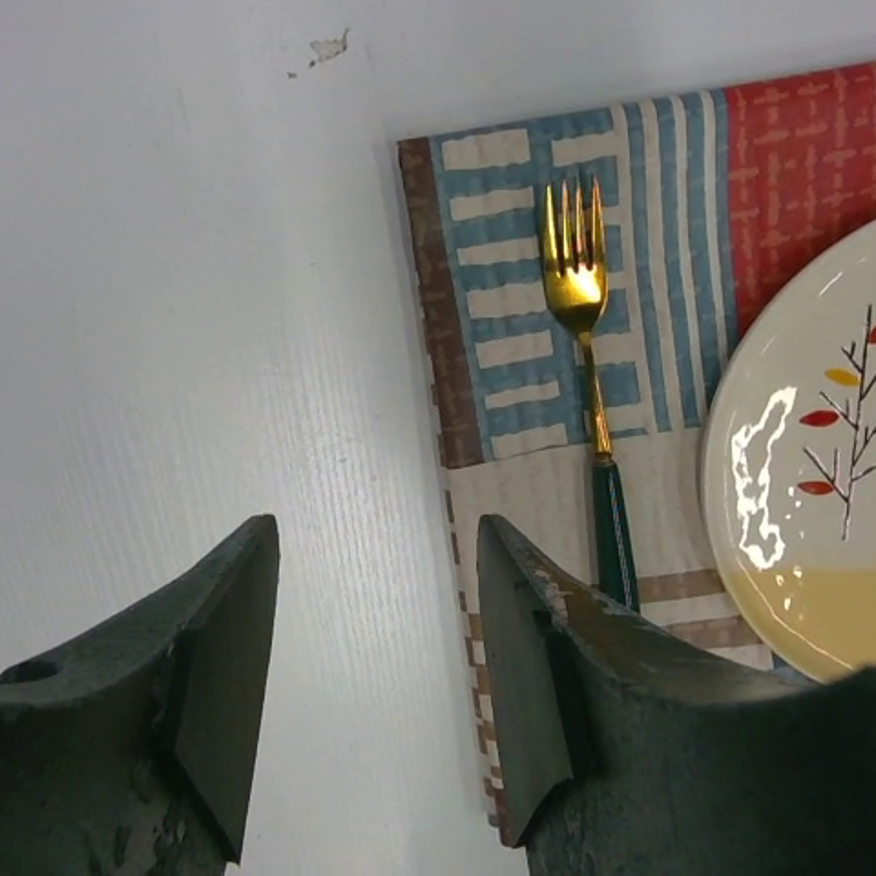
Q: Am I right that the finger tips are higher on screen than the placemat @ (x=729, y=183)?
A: no
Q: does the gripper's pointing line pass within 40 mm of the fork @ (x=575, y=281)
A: no
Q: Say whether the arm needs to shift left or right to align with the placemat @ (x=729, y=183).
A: right
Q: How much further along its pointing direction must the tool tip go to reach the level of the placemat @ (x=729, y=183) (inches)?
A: 6
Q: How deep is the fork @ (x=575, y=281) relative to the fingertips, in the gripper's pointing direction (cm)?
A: 14
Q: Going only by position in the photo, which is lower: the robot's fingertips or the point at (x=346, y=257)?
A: the robot's fingertips
